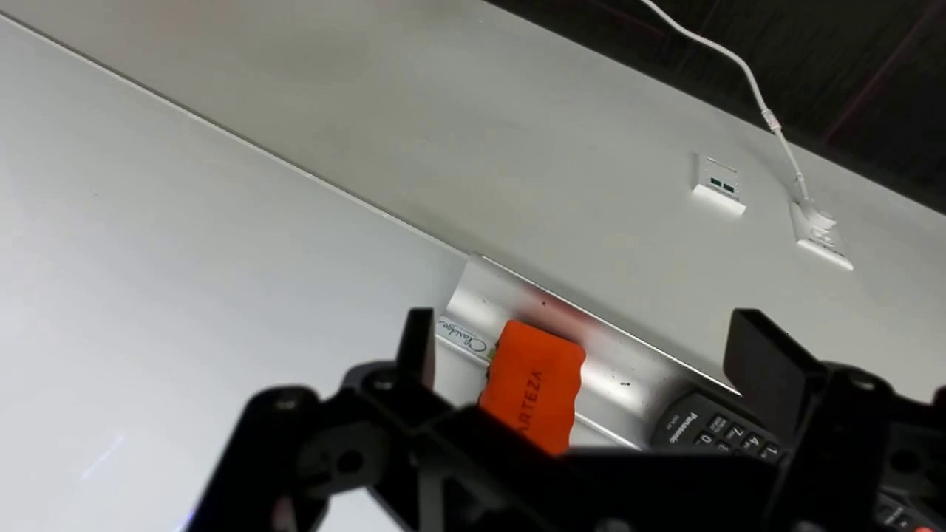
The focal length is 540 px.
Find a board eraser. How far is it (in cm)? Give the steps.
Location: (533, 381)
Opposite edges: (488, 372), (574, 400)
Apparent size = √((574 - 488)² + (400 - 372)²) = 90 px
Actual size ≈ 5.3 cm
Depth = focal length × actual size / apparent size = 540 × 5.3 / 90 = 31.8 cm
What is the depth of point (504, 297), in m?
0.360
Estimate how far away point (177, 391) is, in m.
0.319
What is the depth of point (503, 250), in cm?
49.1
